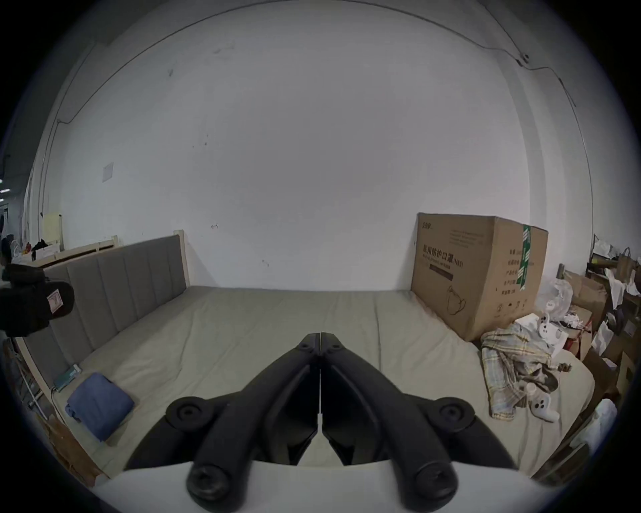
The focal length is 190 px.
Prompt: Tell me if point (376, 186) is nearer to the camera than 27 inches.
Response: no

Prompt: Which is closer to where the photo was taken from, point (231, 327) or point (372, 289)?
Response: point (231, 327)

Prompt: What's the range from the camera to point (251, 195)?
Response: 40.0 inches

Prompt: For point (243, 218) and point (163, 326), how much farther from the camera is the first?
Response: 17.2 inches

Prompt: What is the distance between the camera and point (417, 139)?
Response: 36.8 inches

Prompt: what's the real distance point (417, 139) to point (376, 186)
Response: 17.3 inches

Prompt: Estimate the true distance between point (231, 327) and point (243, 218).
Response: 24.8 inches

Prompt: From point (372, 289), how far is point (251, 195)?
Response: 36.2 inches

